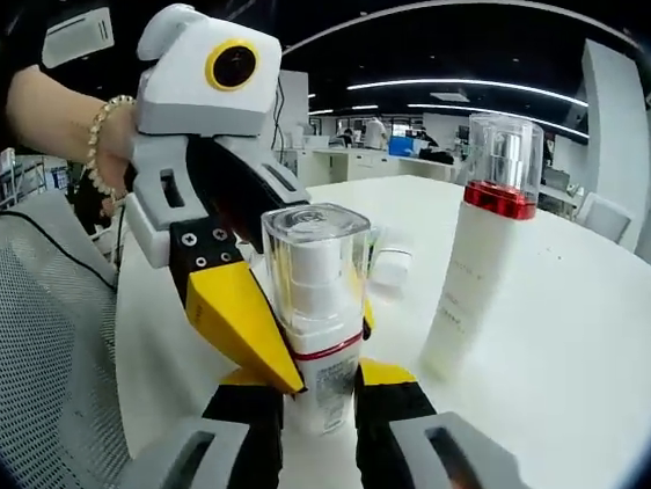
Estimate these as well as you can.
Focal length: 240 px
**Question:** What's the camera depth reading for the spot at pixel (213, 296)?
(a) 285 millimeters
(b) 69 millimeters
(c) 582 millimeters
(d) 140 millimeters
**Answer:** (b) 69 millimeters

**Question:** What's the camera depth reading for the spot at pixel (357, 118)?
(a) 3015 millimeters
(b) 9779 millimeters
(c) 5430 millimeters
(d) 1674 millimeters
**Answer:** (c) 5430 millimeters

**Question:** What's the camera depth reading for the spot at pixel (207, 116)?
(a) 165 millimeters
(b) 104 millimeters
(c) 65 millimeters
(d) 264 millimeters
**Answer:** (b) 104 millimeters

